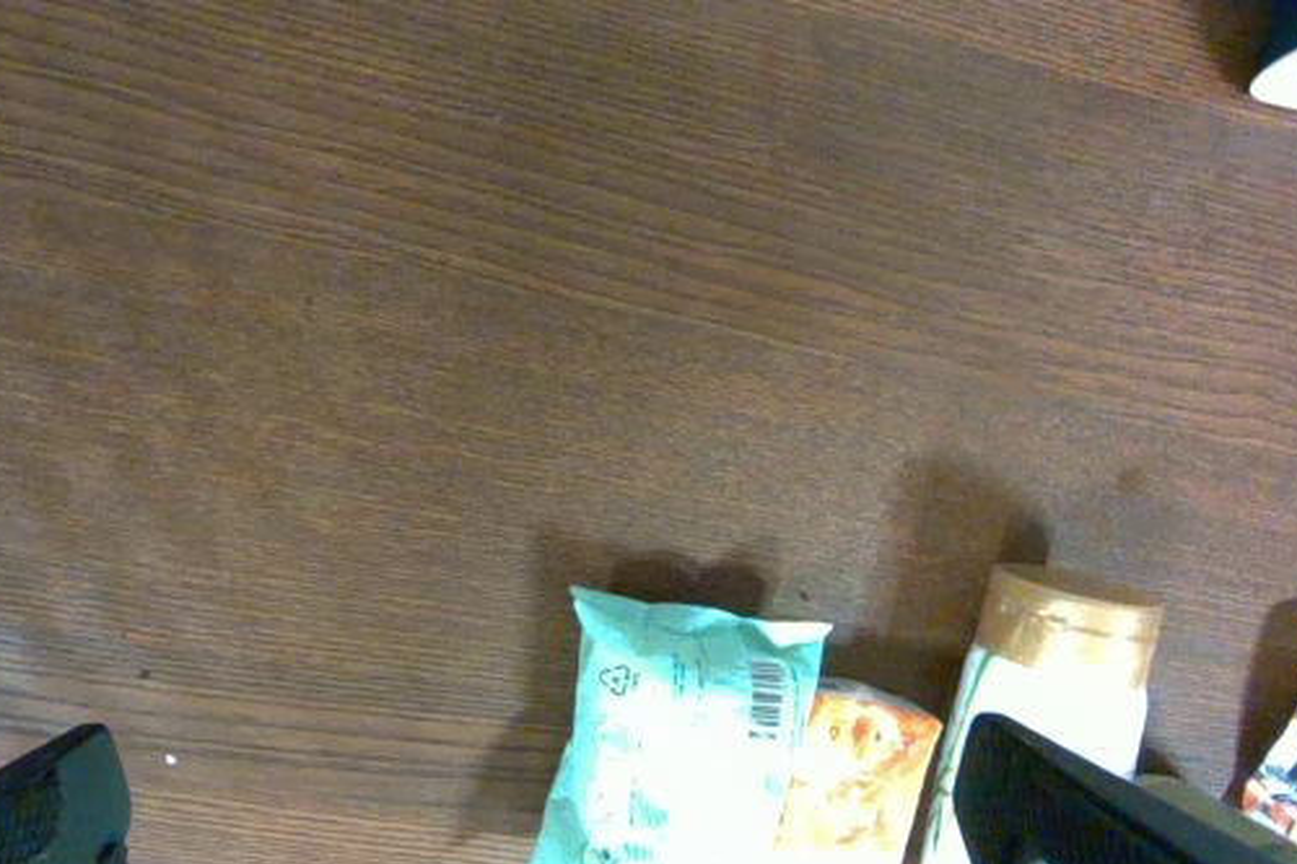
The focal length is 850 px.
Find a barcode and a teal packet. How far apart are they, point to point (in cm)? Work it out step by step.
Barcode: pixel (766, 712), depth ≈ 24.9 cm
Teal packet: pixel (696, 675), depth ≈ 24.7 cm
Difference across the image ≈ 2.4 cm
Depth difference = 24.9 − 24.7 = 0.2 cm
Total distance = √(difference across the image² + depth difference²) = √(2.4² + 0.2²) = 2.4 cm
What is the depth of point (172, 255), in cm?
25.1
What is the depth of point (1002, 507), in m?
0.290
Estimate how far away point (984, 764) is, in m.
0.090
